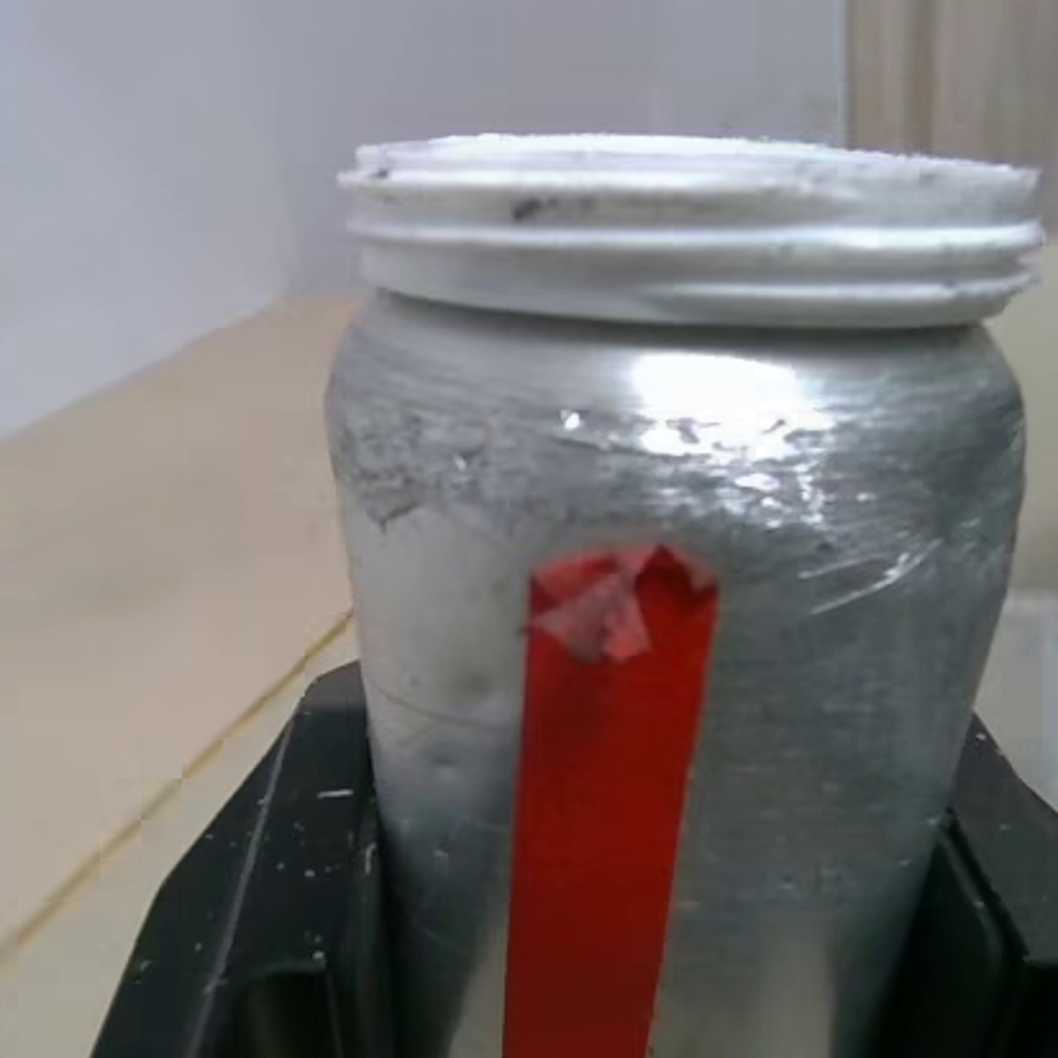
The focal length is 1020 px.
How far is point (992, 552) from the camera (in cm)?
6.0
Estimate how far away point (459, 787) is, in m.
0.062
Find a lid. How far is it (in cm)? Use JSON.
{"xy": [608, 229], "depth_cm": 5.3}
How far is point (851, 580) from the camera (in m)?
0.055
